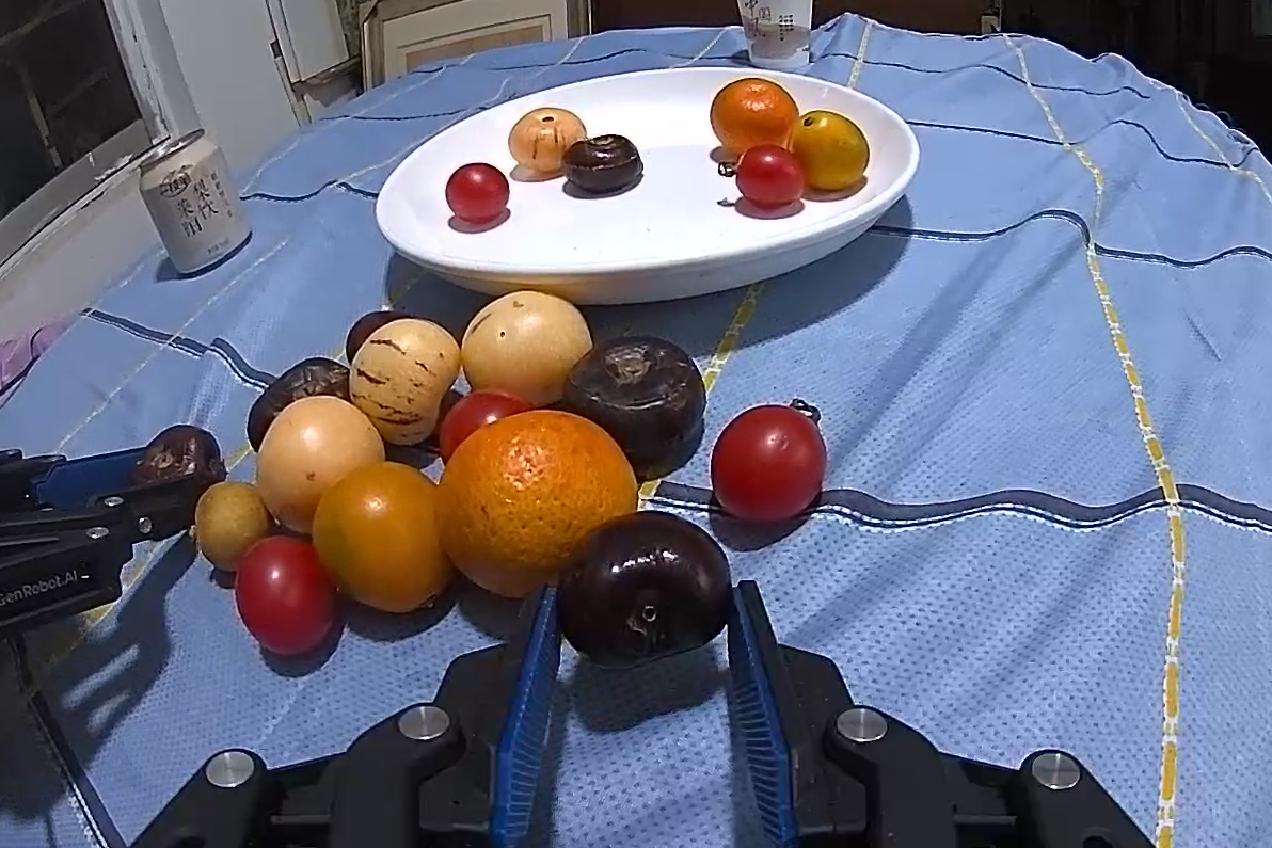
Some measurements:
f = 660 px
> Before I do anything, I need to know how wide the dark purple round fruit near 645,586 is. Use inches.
1.2 in.
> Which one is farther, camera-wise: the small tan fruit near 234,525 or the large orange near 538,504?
The small tan fruit.
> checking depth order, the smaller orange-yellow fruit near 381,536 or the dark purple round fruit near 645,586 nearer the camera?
The dark purple round fruit.
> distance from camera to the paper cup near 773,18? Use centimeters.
45.8 cm.
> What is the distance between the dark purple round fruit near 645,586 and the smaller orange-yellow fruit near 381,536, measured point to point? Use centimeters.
6.9 cm.
